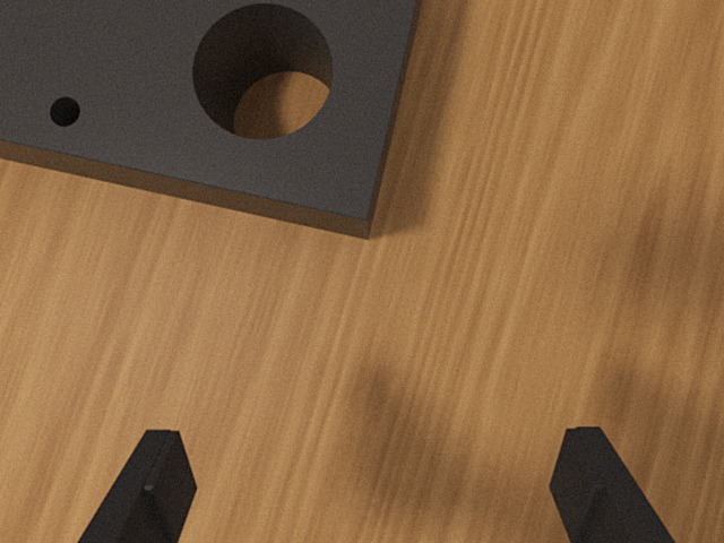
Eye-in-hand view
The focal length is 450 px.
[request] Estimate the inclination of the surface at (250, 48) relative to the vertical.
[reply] 0 degrees
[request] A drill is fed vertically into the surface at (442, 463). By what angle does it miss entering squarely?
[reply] 0 degrees
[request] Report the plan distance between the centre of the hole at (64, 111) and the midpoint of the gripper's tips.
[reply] 15 centimeters
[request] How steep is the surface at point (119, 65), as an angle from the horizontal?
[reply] 0 degrees
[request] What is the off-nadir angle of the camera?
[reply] 4 degrees
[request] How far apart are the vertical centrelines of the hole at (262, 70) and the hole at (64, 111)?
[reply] 7 centimeters
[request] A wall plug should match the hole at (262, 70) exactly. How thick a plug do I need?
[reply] 5 centimeters
